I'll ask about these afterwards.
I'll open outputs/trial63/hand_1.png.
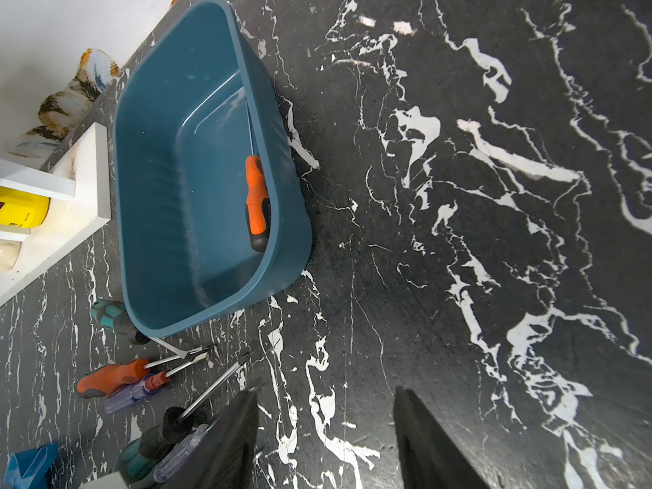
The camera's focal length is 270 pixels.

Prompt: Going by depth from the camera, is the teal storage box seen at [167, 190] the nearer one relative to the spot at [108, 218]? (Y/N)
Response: Y

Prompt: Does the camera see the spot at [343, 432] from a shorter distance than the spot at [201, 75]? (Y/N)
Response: Y

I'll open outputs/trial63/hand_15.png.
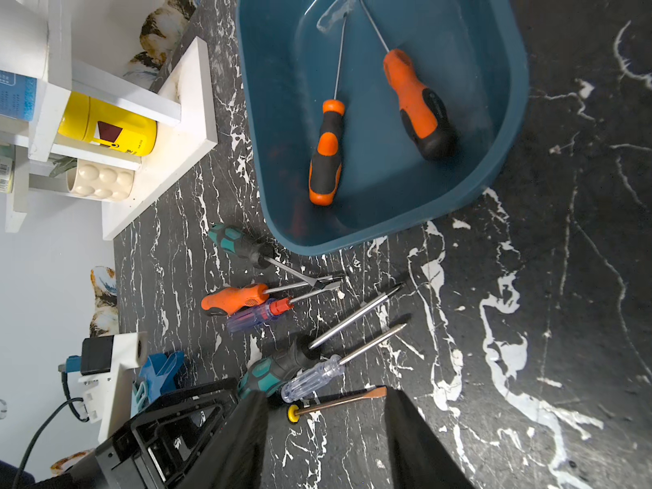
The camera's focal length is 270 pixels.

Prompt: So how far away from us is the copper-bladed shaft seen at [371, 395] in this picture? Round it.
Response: 22 cm

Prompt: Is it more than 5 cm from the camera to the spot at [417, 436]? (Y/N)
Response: Y

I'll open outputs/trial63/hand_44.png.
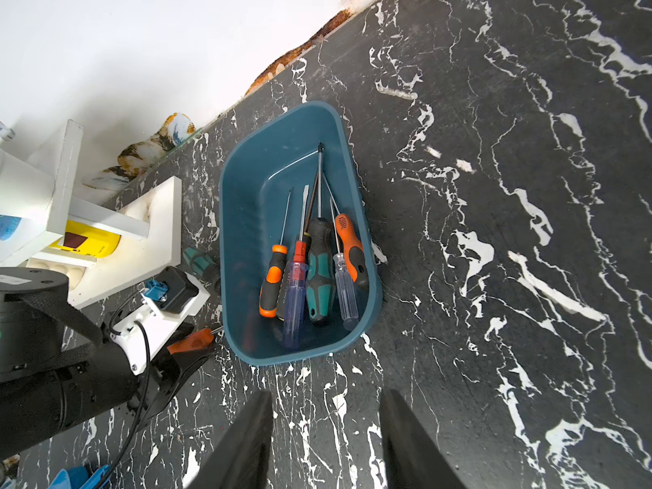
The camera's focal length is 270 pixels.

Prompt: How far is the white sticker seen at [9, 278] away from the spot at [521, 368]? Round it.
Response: 41 cm

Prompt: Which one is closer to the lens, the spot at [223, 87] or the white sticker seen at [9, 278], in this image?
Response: the white sticker seen at [9, 278]

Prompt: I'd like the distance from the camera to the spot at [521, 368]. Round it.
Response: 22 cm

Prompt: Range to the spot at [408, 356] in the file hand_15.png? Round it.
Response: 20 cm

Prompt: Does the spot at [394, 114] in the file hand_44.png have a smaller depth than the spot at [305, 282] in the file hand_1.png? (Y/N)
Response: N

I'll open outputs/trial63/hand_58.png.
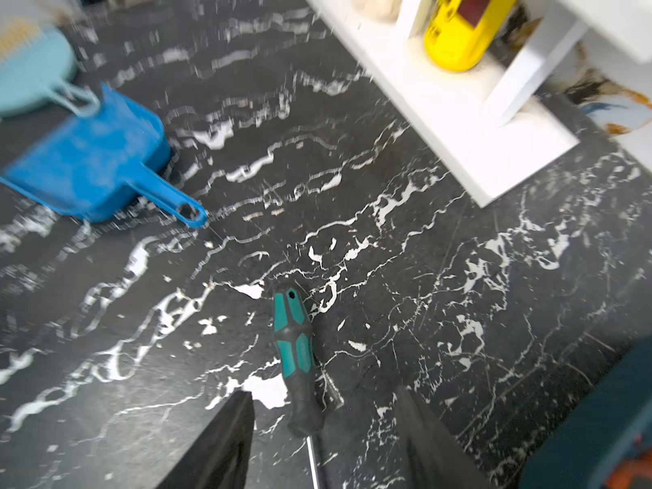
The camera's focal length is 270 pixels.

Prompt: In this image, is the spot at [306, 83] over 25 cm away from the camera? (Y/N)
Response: Y

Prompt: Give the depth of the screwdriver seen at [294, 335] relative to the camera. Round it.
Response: 20 cm

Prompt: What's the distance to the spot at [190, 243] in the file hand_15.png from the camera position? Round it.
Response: 41 cm

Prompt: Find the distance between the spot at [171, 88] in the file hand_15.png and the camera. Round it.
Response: 43 cm

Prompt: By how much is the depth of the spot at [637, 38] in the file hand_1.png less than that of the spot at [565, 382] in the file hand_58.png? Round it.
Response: 8 cm

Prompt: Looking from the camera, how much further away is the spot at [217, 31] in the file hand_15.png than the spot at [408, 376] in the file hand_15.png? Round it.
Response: 19 cm

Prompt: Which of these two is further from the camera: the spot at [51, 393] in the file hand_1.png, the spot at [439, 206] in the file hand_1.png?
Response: the spot at [51, 393] in the file hand_1.png

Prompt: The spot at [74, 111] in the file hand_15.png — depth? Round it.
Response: 38 cm

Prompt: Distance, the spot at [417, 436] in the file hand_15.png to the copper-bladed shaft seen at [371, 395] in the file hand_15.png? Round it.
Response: 16 cm

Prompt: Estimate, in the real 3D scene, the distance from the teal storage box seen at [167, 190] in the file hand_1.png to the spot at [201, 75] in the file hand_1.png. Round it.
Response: 12 cm

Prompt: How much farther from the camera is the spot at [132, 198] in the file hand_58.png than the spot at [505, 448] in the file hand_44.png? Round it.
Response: 4 cm

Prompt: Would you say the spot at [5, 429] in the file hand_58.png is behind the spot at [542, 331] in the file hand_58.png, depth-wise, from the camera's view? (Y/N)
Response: N

